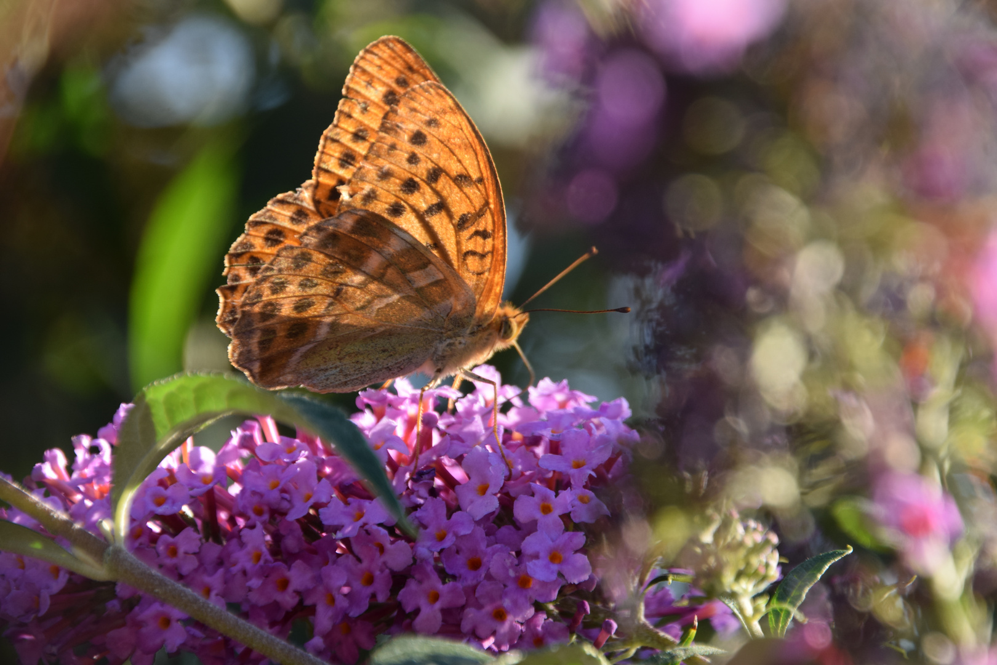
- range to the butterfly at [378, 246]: 19.7 cm
